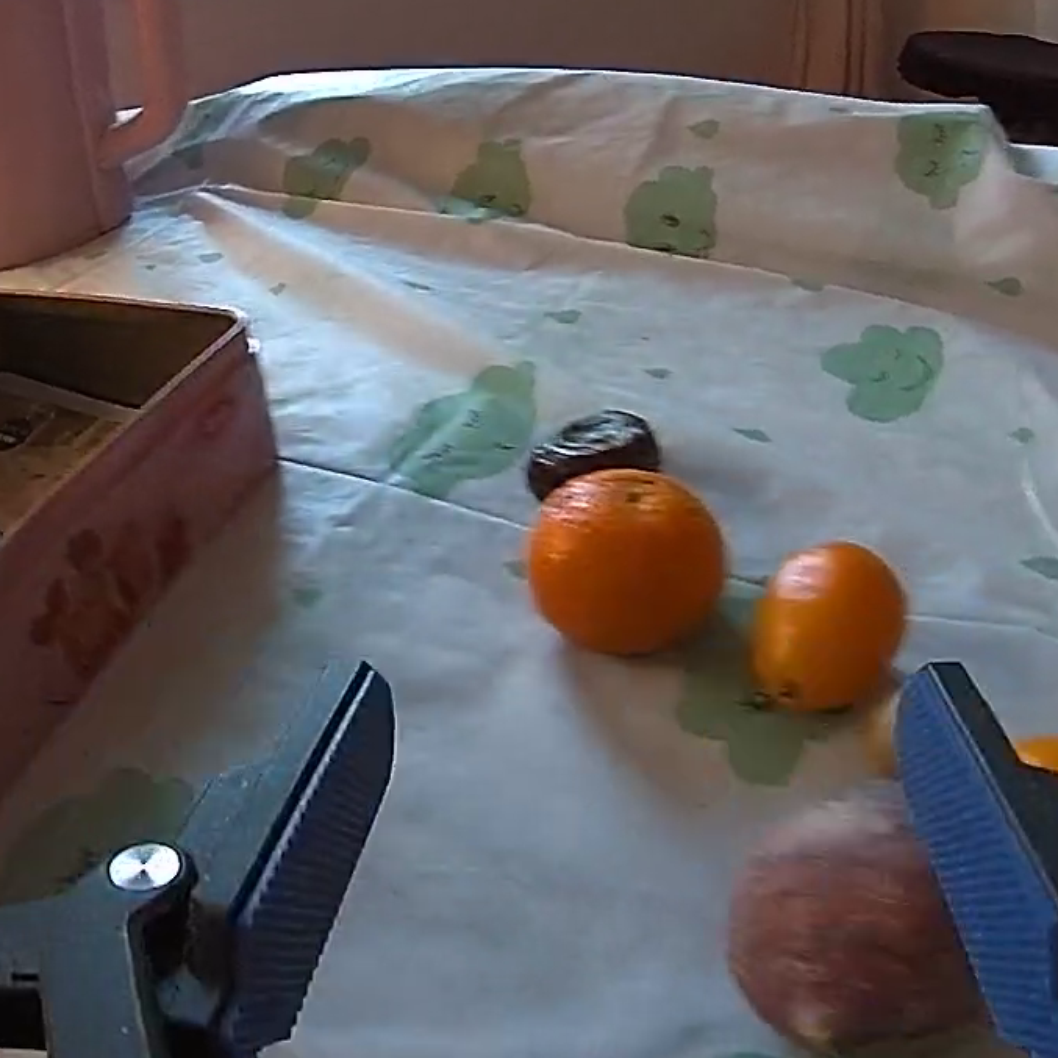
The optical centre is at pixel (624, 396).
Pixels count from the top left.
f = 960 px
Locate the reddish apple in 3D relative to the camera. Output x, y, z in inches, where the axes are x right, y down, z forward. -> (1.1, 2.9, 4.8)
how far is the round oranges from the camera along each axis (x right, y down, z forward)? give three numbers in inches. -> (-0.1, 1.2, 8.3)
